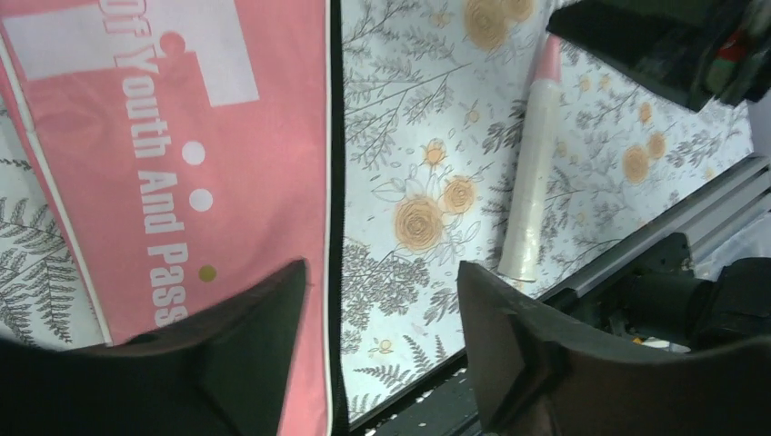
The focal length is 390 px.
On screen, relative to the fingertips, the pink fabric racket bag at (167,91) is higher.
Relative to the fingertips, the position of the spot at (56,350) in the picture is lower.
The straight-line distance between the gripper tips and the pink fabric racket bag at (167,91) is 144 mm.
